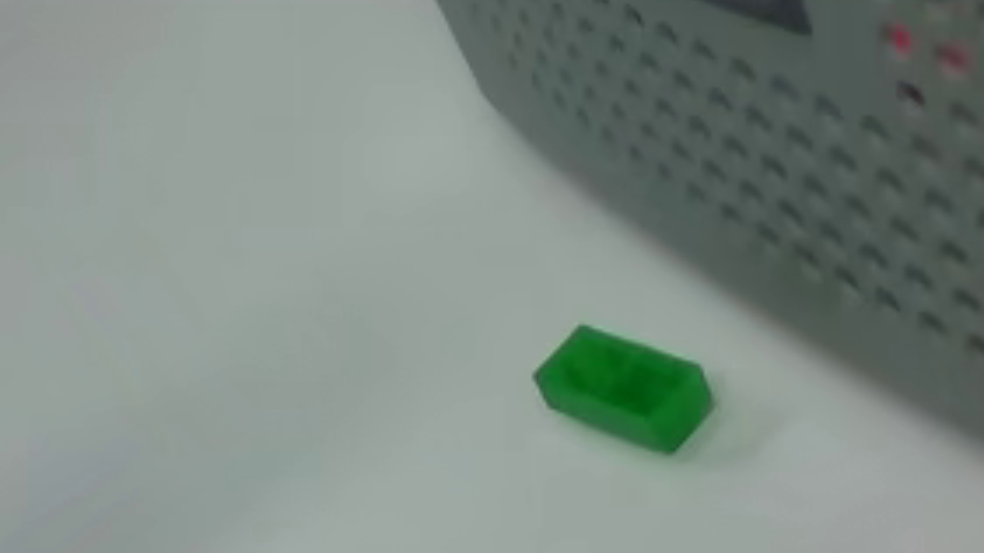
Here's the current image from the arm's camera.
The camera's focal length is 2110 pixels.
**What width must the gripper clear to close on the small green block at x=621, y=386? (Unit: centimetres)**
Approximately 1.9 cm.

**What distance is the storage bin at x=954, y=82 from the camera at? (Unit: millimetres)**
Approximately 287 mm.

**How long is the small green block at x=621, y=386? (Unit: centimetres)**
Approximately 3.4 cm.

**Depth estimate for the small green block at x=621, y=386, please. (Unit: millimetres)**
Approximately 395 mm.

